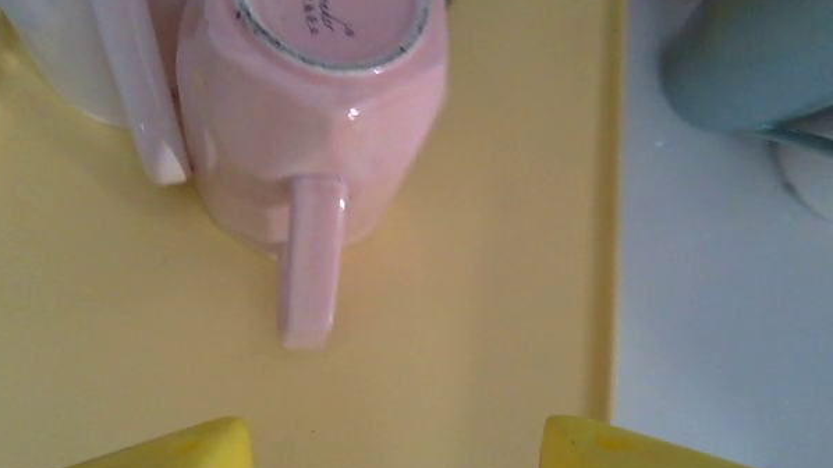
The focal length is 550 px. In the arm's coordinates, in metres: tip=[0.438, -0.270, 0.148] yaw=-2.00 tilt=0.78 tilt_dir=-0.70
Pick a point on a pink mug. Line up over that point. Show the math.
Pink mug: at (311, 88)
Spot straight below the gripper: (314, 424)
Error right in the image ≈ -0.015 m
Error up in the image ≈ 0.074 m
Image right, in the arm's axes = (cos(yaw), sin(yaw)) = (cos(-2.00), sin(-2.00)) = (-0.416, -0.909)
Image up, in the arm's axes = (-sin(yaw), cos(yaw)) = (0.909, -0.416)
Move = error right × image right + error up × image up = -0.015 × (-0.416, -0.909) + 0.074 × (0.909, -0.416) = (0.074, -0.017) m
New position = tip + move = (0.438, -0.270) + (0.074, -0.017) = (0.512, -0.287) m
Distance to move = √(0.074² + (-0.017)²) = 0.076 m
Lined up before moving (within 0.02 m)? 0.076 ≥ 0.02, so no
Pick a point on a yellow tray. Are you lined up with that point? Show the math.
Yellow tray: at (499, 325)
Spot straight below the gripper: (314, 424)
Error right in the image ≈ 0.078 m
Error up in the image ≈ 0.040 m
Image right, in the arm's axes = (cos(yaw), sin(yaw)) = (cos(-2.00), sin(-2.00)) = (-0.416, -0.909)
Image up, in the arm's axes = (-sin(yaw), cos(yaw)) = (0.909, -0.416)
Move = error right × image right + error up × image up = 0.078 × (-0.416, -0.909) + 0.040 × (0.909, -0.416) = (0.004, -0.088) m
New position = tip + move = (0.438, -0.270) + (0.004, -0.088) = (0.442, -0.358) m
Distance to move = √(0.004² + (-0.088)²) = 0.088 m
Lined up (within 0.02 m)? 0.088 ≥ 0.02, so no
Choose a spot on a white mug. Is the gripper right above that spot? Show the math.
White mug: at (39, 4)
Spot straight below the gripper: (314, 424)
Error right in the image ≈ -0.091 m
Error up in the image ≈ 0.118 m
Image right, in the arm's axes = (cos(yaw), sin(yaw)) = (cos(-2.00), sin(-2.00)) = (-0.416, -0.909)
Image up, in the arm's axes = (-sin(yaw), cos(yaw)) = (0.909, -0.416)
Move = error right × image right + error up × image up = -0.091 × (-0.416, -0.909) + 0.118 × (0.909, -0.416) = (0.145, 0.034) m
New position = tip + move = (0.438, -0.270) + (0.145, 0.034) = (0.583, -0.236) m
Distance to move = √(0.145² + 0.034²) = 0.149 m
Lined up (within 0.02 m)? 0.149 ≥ 0.02, so no
